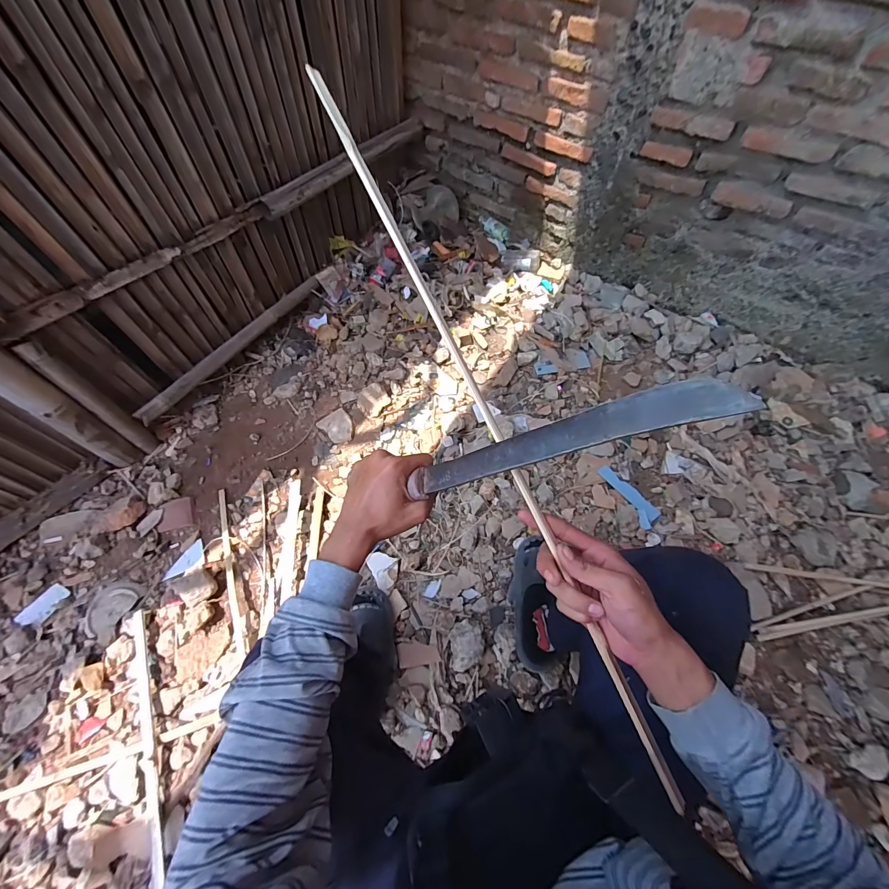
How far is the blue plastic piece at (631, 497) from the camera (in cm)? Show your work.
Opposite edges: (599, 469), (654, 523)
Actual size ≈ 22.2 cm
Size in pixels = √((654 − 599)² + (523 − 469)²) = 77 px
Focal length ≈ 380 px
Distance from the camera = focal length × actual size ÷ size in pixels = 380 × 22.2 ÷ 77 = 109.6 cm
